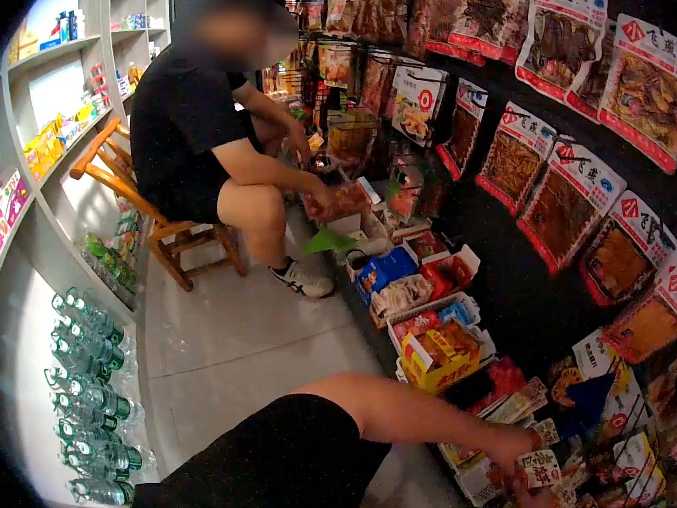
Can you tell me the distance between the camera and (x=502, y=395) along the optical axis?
55.5 cm

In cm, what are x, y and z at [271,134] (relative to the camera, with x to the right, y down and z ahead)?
(-26.6, -45.4, 93.2)

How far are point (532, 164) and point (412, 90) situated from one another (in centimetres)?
42.4

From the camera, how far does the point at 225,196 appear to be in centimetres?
63.1

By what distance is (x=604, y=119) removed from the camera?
0.23 meters

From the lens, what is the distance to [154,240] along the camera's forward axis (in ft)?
2.91

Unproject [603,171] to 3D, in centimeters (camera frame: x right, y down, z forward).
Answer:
(45.9, -14.3, 27.5)

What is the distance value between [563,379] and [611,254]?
370mm

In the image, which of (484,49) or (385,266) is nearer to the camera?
(484,49)

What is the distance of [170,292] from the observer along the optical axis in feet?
3.39

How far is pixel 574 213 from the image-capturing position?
362mm

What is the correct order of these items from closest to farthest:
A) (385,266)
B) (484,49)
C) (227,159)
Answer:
(484,49) → (227,159) → (385,266)

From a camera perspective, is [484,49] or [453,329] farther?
[453,329]

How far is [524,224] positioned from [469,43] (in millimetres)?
423

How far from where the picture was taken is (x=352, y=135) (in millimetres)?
1048

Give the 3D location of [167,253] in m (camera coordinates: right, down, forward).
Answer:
(-0.718, 0.003, 0.952)

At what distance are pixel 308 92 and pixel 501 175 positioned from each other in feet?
5.08

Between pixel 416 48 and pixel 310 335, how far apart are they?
1299 millimetres

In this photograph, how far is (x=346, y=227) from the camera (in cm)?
104.8

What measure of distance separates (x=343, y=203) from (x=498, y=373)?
30.86 inches

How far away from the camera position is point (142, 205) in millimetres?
751

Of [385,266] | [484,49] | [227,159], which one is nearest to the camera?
[484,49]
